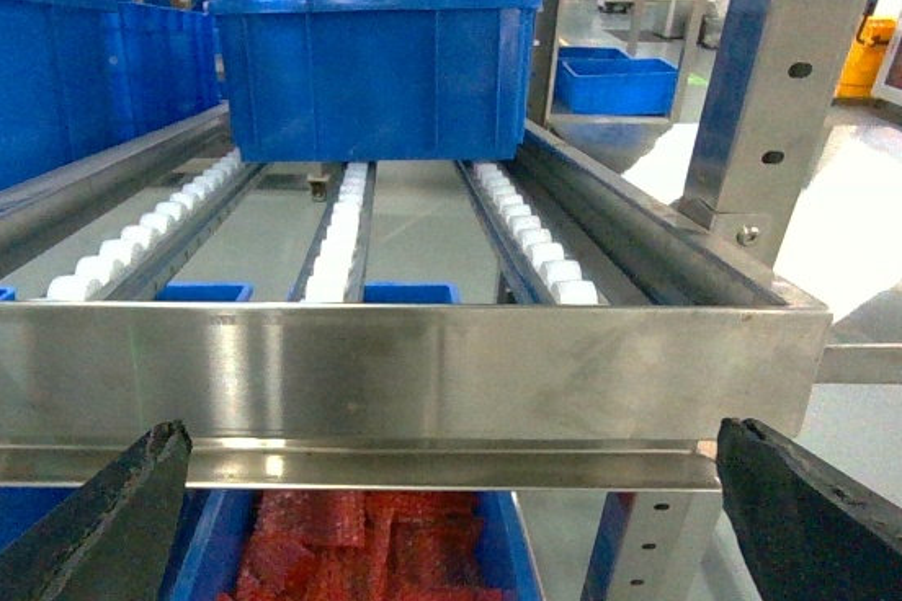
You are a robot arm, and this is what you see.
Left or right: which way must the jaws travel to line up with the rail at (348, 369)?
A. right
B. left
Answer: B
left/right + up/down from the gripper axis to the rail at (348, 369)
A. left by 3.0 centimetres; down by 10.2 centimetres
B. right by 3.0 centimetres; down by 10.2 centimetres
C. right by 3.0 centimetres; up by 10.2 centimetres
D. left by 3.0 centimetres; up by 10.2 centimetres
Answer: A
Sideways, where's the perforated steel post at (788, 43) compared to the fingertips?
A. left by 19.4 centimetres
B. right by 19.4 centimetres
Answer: B
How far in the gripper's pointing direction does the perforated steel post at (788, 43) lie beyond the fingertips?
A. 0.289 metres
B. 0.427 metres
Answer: A
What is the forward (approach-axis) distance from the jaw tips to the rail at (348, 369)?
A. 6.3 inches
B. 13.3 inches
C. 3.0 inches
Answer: A
